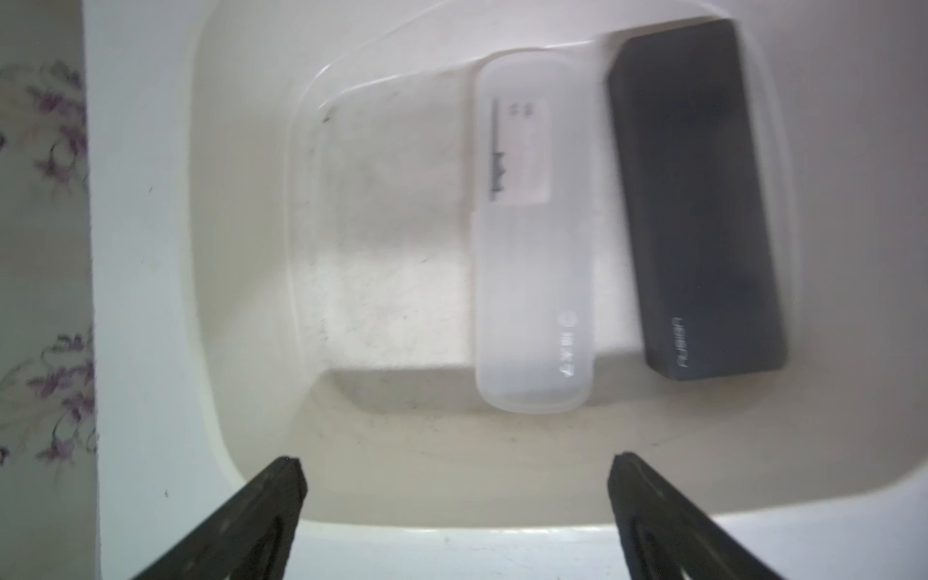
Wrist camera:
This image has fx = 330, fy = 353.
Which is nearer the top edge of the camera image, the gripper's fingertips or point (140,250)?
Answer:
point (140,250)
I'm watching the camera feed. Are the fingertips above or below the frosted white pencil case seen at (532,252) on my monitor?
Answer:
below
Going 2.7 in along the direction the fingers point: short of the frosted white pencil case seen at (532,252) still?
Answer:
yes
